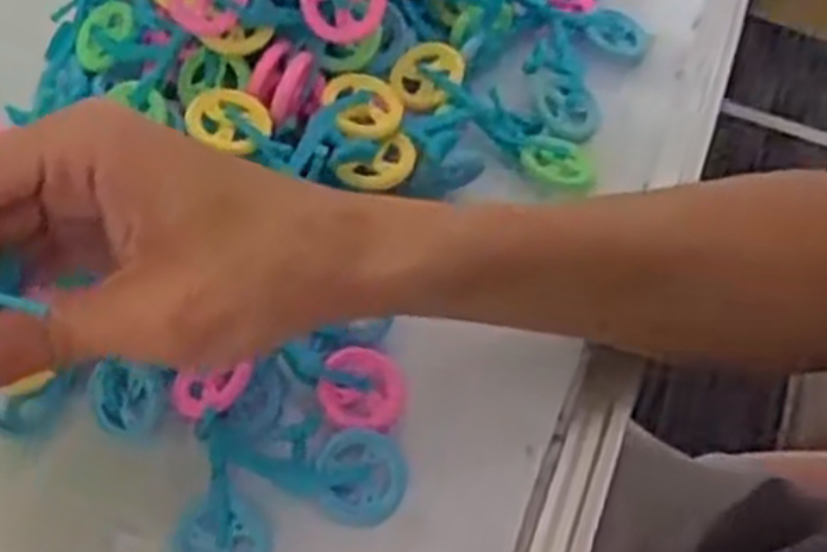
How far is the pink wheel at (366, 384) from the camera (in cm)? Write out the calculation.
Opposite edges: (315, 390), (405, 390)
Actual size ≈ 3.0 cm
Size in pixels = 405 - 315 = 90 px
Focal length ≈ 1090 px
Distance from the camera = focal length × actual size / size in pixels = 1090 × 3.0 / 90 = 36.3 cm
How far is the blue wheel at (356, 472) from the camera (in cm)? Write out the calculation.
Opposite edges: (361, 429), (361, 527)
Actual size ≈ 3.2 cm
Size in pixels = 527 - 429 = 98 px
Distance from the camera = focal length × actual size / size in pixels = 1090 × 3.2 / 98 = 35.6 cm
